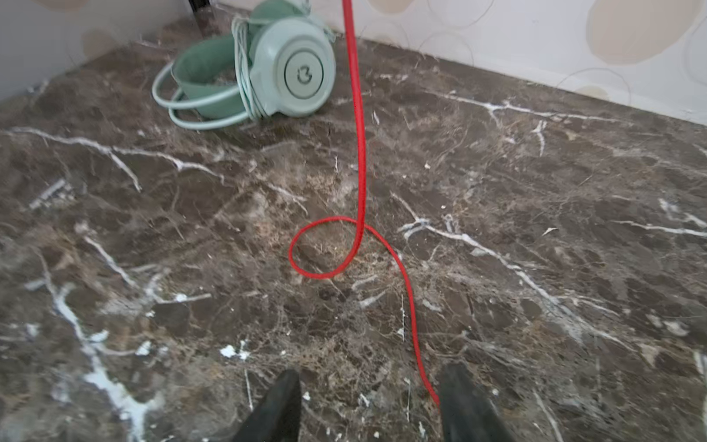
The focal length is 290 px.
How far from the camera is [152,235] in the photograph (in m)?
0.29

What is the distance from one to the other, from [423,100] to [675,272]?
1.042 feet

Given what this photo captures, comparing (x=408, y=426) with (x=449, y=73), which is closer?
(x=408, y=426)

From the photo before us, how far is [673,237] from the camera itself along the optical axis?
0.855ft

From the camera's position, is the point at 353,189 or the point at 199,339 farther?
the point at 353,189

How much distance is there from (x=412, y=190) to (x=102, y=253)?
11.67 inches

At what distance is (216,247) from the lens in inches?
10.95

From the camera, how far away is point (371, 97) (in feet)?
1.34

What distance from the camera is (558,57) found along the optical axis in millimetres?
394

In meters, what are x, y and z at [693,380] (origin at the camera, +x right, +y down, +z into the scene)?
(0.243, 0.107, 0.195)

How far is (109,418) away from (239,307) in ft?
0.32

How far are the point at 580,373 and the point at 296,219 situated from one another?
258mm

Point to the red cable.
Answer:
(361, 137)

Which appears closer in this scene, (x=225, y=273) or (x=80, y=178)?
(x=225, y=273)

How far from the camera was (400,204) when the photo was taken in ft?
0.98

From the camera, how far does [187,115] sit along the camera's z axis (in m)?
0.40

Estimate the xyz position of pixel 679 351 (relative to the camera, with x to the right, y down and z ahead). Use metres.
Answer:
(0.246, 0.092, 0.206)

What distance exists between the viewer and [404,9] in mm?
461
